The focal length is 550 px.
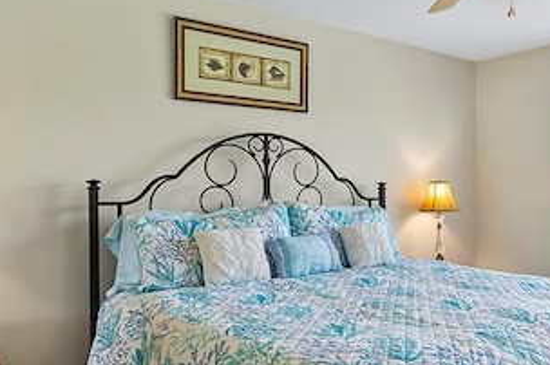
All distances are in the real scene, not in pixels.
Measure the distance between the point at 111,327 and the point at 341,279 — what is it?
1057mm

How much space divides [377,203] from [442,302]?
1909 millimetres

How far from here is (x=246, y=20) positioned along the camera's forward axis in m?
3.51

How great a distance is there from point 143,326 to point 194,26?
1.78m

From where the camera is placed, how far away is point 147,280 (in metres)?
2.66

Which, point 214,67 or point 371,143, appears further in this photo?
point 371,143

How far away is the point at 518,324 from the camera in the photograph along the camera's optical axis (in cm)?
179

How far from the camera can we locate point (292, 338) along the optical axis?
176 cm

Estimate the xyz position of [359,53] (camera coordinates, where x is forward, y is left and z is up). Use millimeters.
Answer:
(3995, -633, 955)

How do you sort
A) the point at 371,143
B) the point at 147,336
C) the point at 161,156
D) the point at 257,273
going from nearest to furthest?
the point at 147,336, the point at 257,273, the point at 161,156, the point at 371,143

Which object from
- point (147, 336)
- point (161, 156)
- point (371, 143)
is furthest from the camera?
point (371, 143)

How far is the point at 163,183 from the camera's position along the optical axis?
10.7 ft

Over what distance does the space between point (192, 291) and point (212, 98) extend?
4.24 ft

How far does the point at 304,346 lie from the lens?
1665 millimetres

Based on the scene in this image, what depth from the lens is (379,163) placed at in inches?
162

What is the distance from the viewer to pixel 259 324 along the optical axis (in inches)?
77.7

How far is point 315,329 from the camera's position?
1851 mm

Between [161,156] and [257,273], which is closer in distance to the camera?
[257,273]

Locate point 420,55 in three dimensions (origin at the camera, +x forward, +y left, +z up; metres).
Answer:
(4.33, -1.20, 1.04)

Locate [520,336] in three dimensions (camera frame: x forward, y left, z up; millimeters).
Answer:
(1659, -785, -497)

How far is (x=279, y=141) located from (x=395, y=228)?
4.04 ft

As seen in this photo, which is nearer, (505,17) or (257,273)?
(257,273)

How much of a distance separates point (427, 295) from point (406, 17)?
2.03 meters
